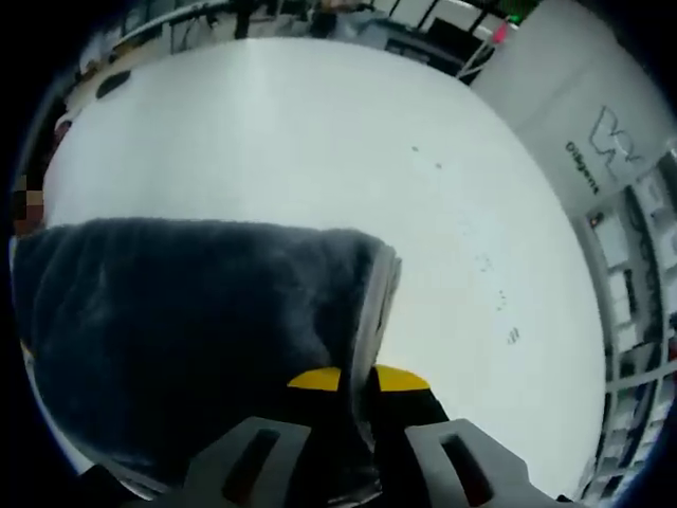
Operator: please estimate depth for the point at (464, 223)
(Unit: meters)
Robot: Around 0.204m
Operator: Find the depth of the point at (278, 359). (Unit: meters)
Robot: Around 0.100m
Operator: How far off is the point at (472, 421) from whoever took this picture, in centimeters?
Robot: Around 13.3cm
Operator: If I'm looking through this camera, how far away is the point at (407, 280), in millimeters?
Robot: Around 157mm
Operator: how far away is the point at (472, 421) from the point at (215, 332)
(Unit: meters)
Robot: Around 0.198m
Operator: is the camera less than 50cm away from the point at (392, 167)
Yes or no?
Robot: Yes
